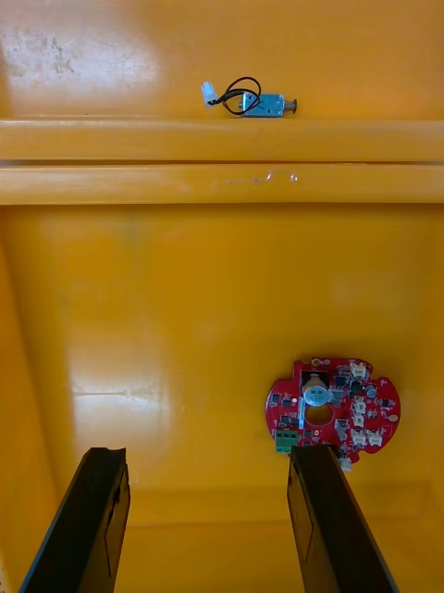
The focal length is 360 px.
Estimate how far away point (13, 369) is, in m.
0.228
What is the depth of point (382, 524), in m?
0.298
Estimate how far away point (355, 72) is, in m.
0.187
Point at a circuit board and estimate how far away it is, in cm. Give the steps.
Position in the image: (336, 413)
Endpoints: (269, 392), (397, 427)
Size in pixels = sqrt((397 - 269)^2 + (427 - 392)^2) = 133 px
Real size: about 9.0 cm
Distance from the camera = focal length * real size / size in pixels = 360 * 9.0 / 133 = 24.4 cm
